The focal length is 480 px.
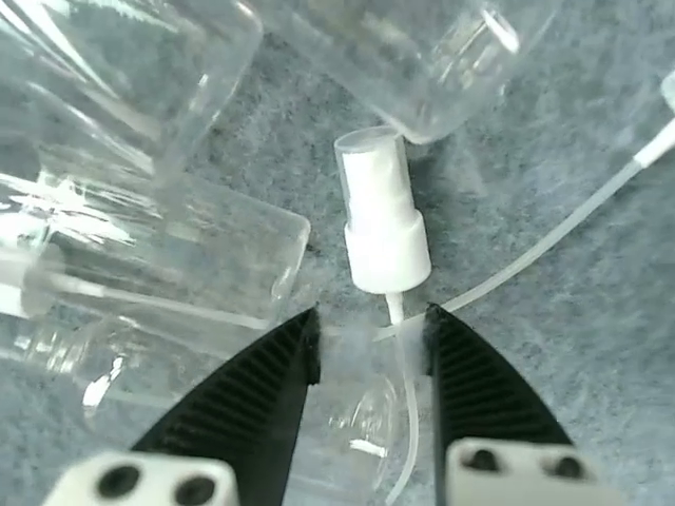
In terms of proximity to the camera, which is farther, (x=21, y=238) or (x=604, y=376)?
(x=604, y=376)

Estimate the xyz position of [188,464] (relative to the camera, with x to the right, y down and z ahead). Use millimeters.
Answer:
(-24, 34, 76)

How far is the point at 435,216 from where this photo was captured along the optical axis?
0.139 meters

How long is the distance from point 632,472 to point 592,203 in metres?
0.122

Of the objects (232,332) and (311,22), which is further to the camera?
(232,332)

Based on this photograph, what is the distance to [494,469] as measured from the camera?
0.074 metres

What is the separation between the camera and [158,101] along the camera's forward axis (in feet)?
0.412

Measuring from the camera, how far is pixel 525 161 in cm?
13.1

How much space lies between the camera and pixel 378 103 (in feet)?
0.409

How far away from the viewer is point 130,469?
7.4 cm

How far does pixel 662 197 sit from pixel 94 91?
6.23 inches

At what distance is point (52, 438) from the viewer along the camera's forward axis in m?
0.185

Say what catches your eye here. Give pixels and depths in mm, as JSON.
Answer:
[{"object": "dip tube", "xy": [394, 308], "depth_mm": 144}]

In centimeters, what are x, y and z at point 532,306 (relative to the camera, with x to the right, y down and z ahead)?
(6.2, 1.7, 15.3)

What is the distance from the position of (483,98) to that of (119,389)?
0.155 m

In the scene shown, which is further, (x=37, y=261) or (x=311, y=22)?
(x=37, y=261)

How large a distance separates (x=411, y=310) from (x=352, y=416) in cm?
5.1

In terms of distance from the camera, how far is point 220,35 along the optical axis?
0.118 m
